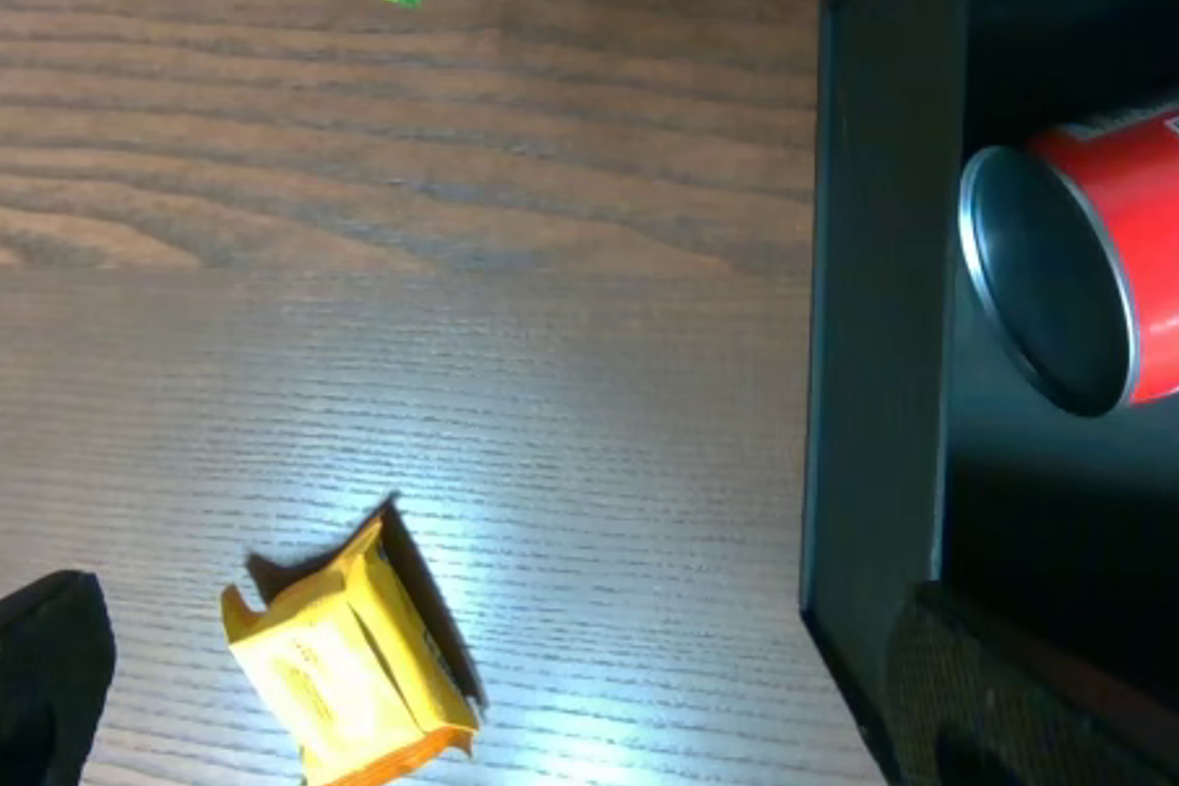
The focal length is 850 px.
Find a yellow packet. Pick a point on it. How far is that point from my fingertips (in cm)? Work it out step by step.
Where the fingertips would meet: pixel (482, 619), depth ≈ 9.5 cm
Yellow packet: pixel (337, 649), depth ≈ 24.3 cm
Forward = object depth - fingertip depth = 24.3 - 9.5 = 14.8 cm
Right of the fingertips ≈ -4.3 cm
Down from the fingertips ≈ 6.1 cm
Straight-line distance = √(forward² + right² + down²) = √(14.8² + (-4.3)² + 6.1²) = 16.6 cm
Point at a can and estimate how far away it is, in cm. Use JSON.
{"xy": [1141, 219], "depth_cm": 16.8}
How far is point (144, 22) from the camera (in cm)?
25.5
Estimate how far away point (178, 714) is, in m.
0.28
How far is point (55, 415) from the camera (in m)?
0.27
